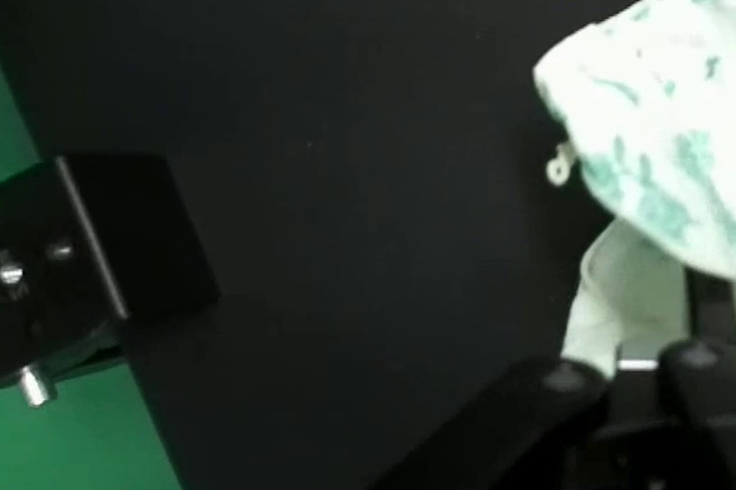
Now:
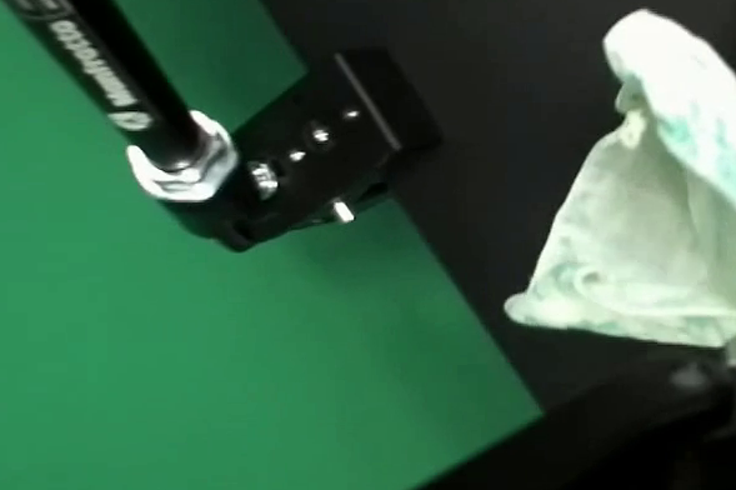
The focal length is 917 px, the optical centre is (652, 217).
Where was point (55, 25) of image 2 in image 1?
out of view
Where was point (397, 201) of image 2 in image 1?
[132, 374]
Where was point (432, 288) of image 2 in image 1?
out of view
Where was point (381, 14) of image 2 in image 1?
[163, 108]
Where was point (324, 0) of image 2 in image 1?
[86, 74]
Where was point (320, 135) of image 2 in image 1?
[9, 274]
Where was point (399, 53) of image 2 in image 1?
[178, 166]
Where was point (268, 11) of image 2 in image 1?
[3, 74]
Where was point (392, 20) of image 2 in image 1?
[178, 119]
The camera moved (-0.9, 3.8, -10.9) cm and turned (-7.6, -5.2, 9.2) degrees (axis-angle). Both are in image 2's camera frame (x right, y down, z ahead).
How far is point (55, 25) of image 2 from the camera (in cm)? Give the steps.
In image 1: out of view, so can't triangulate
Depth: about 21.0 cm
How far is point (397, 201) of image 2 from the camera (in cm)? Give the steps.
In image 1: (132, 374)
Lens distortion: small
Without the rotation = (132, 374) rotated by (7.6, 5.2, -9.2) degrees = (265, 317)
Disparity in x = 265 - 397 = -132 px
Pixels from centre = 265 - 652 = -387 px
Depth = (focal length * move right - pixels from centre * move ahead) / disparity = (917 * (-0.9) - (-387) * (-10.9)) / (-132) = (-825.3 - 4218.3) / (-132) = -5043.6 / (-132) = 38.2 cm
